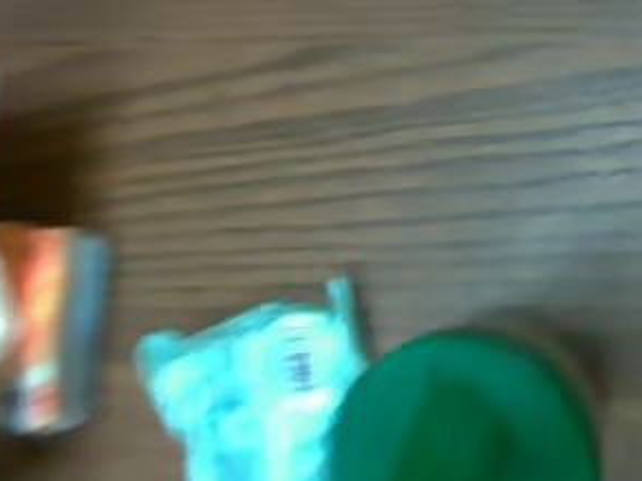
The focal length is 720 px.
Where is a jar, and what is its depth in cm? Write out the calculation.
Position in the image: (466, 468)
Edges: (332, 466), (601, 466)
Size in pixels = 601 - 332 = 269 px
True size ~ 6.5 cm
Depth = focal length * true size / size in pixels = 720 * 6.5 / 269 = 17.4 cm
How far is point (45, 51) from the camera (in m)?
0.295
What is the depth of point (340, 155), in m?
0.264
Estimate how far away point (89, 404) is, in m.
0.288
